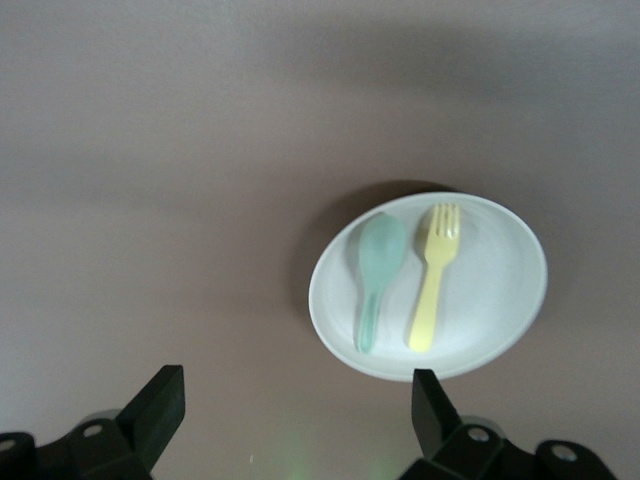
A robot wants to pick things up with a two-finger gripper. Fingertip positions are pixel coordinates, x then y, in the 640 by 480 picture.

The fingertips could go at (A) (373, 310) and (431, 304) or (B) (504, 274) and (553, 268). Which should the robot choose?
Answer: B

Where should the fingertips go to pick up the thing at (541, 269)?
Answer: [[396, 305], [454, 298]]

